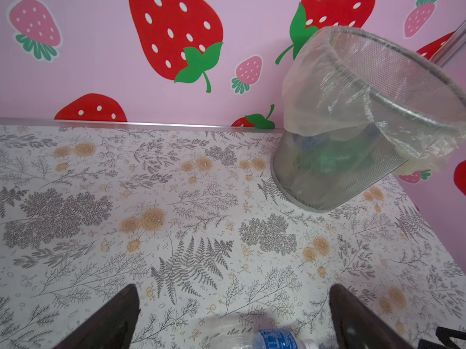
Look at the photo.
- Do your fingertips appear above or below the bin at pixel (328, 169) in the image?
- below
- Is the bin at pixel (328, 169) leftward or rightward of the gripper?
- right
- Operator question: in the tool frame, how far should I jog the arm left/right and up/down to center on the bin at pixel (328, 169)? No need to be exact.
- right by 0.17 m, down by 0.06 m
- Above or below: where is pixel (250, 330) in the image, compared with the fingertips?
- below
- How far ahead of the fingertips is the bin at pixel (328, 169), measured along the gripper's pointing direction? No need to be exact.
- 0.28 m
